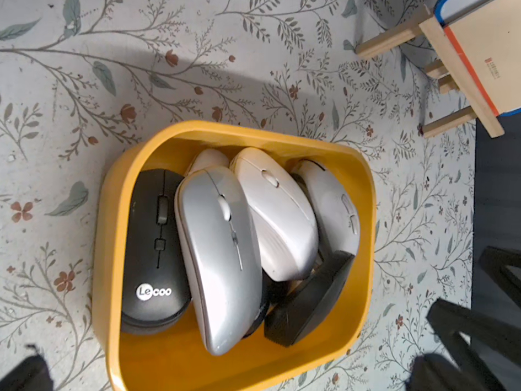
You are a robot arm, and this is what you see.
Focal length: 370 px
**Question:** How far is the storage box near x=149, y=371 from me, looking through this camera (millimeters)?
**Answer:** 243mm

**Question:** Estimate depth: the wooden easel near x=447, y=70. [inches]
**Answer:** 16.6in

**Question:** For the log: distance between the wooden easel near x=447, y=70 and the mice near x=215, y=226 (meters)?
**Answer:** 0.355m

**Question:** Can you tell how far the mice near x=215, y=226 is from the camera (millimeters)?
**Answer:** 217mm

